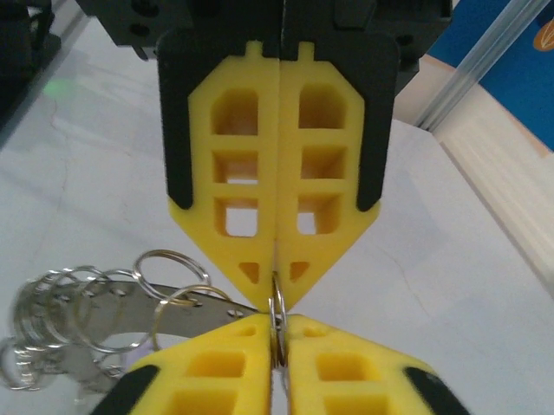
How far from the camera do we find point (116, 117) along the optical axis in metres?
0.37

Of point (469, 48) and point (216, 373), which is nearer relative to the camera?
point (216, 373)

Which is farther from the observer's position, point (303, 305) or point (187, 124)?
point (303, 305)

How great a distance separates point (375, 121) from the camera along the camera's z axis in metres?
0.08

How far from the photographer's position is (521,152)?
0.62m

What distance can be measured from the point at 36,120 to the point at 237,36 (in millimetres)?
335

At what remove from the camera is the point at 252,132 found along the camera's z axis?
0.09 m

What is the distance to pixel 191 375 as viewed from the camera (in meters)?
0.07

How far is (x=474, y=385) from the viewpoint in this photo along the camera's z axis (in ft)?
1.07

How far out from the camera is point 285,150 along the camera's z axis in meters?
0.08

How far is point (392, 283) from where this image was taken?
1.233 ft

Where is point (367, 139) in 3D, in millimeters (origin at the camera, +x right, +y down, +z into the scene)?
(21, -16, 79)

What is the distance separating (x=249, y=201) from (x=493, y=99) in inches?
31.46

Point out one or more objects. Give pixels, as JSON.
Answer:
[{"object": "keyring", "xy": [276, 301]}]

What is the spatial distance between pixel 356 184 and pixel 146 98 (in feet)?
1.32

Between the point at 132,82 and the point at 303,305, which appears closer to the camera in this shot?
the point at 303,305

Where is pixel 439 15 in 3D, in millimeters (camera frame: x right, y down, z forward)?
(46, -55, 96)
